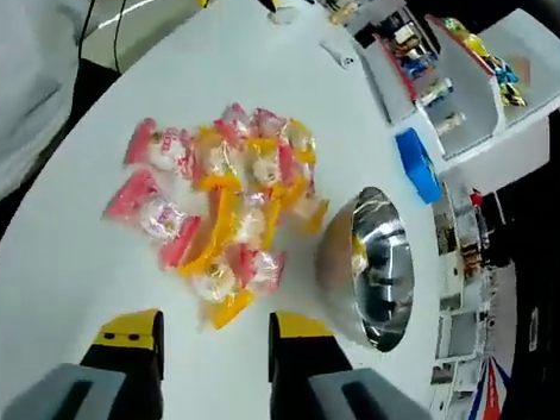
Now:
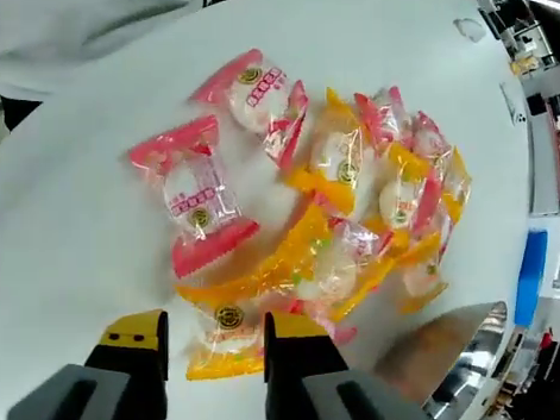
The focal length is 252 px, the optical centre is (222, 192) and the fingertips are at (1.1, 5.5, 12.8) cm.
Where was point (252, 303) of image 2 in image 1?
[220, 258]
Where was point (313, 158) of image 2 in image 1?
[206, 168]
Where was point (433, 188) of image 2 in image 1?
[285, 151]
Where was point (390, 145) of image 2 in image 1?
[246, 141]
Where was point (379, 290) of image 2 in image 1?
[282, 223]
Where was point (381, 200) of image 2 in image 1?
[254, 173]
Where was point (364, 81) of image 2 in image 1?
[215, 108]
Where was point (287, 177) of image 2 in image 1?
[197, 185]
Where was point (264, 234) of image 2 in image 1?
[204, 220]
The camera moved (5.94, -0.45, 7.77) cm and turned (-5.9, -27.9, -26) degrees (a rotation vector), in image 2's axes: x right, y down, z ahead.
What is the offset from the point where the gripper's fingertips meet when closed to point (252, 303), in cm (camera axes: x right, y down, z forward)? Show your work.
In image 1: (220, 258)
Lens distortion: small
Corrected for the turn = (220, 258) rotated by (5.9, 27.9, 26) degrees = (320, 257)
Shift in x = 320 − 252 = 68 px
Pixels from centre = 320 − 222 = 98 px
Depth = (focal length × move right − pixels from centre × move ahead) / shift = (252 × 5.94 − 98 × 7.77) / 68 = (1496.88 − 761.46) / 68 = 735.42 / 68 = 10.8 cm
Right of the camera ≈ 1.4 cm
Down from the camera ≈ 5.2 cm
Offset = (right, down, depth) − fingertips = (1.4, 5.2, 10.8) − (1.1, 5.5, 12.8) = (0.3, -0.3, -2.0) cm
Between the fingers? yes
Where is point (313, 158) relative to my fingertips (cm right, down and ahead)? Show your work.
In image 1: (206, 168)
Lens distortion: too large to triangulate
Depth by eye ≈ 13.7 cm
Right of the camera ≈ 5.2 cm
Down from the camera ≈ -1.9 cm
Offset = (right, down, depth) − fingertips = (5.2, -1.9, 13.7) − (1.1, 5.5, 12.8) = (4.1, -7.4, 0.9) cm
Between the fingers? no
